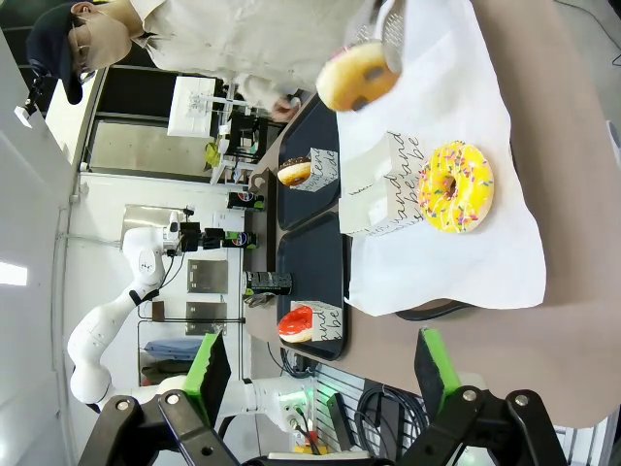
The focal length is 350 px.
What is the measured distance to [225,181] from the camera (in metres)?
4.149

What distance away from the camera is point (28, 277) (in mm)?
2685

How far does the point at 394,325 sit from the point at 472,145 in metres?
0.263

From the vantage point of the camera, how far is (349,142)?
0.516 metres

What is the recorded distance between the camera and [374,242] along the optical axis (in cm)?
48.3

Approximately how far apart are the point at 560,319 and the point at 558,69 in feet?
0.747

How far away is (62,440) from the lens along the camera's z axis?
2.924m

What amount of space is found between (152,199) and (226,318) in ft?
5.909

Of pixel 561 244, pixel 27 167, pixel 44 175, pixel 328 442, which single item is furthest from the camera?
pixel 44 175

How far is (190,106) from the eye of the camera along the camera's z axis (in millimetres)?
2851

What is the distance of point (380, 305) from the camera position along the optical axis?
17.15 inches

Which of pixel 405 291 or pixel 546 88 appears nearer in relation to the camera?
pixel 546 88

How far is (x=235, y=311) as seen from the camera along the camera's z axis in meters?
4.437

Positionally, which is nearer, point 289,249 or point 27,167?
point 289,249

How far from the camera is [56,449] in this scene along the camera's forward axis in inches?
107.21

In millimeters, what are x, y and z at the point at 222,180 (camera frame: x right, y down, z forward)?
(-1090, -737, 4199)

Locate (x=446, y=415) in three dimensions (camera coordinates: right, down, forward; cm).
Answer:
(3.7, 4.7, 8.2)

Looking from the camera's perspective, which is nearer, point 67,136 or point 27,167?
point 27,167

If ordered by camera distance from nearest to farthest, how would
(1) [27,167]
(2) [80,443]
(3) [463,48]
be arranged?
1. (3) [463,48]
2. (1) [27,167]
3. (2) [80,443]

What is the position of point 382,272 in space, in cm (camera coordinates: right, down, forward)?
(9.6, 4.3, 46.2)

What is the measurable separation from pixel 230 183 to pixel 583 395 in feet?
13.819

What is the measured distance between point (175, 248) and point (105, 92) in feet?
14.146

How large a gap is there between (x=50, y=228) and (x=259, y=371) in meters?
3.101
